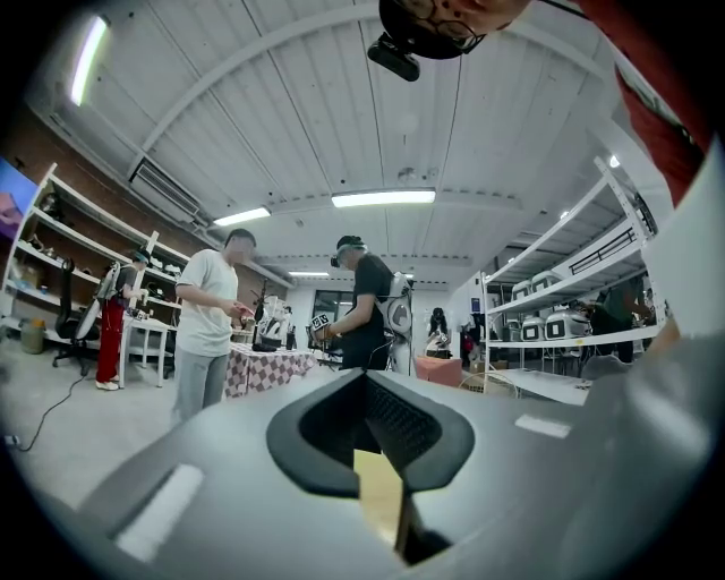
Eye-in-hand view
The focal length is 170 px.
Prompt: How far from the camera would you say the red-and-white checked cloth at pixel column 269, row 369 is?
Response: Approx. 116.8 cm

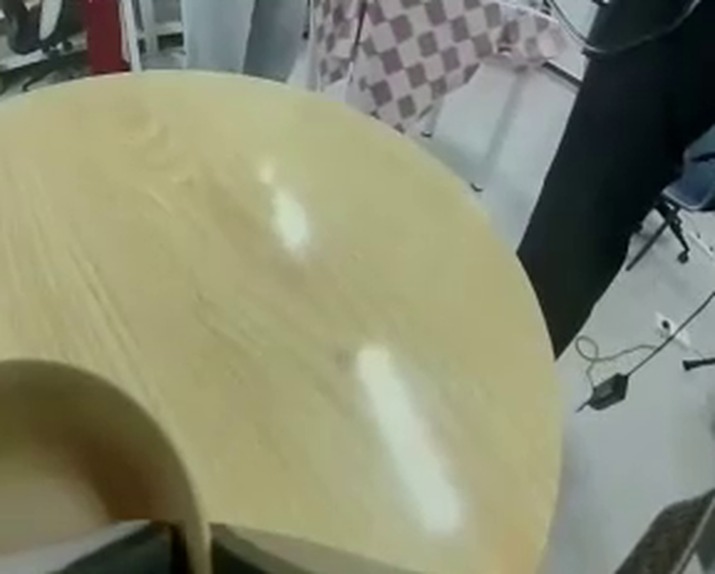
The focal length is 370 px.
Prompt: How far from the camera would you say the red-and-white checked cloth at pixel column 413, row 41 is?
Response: Approx. 118.4 cm

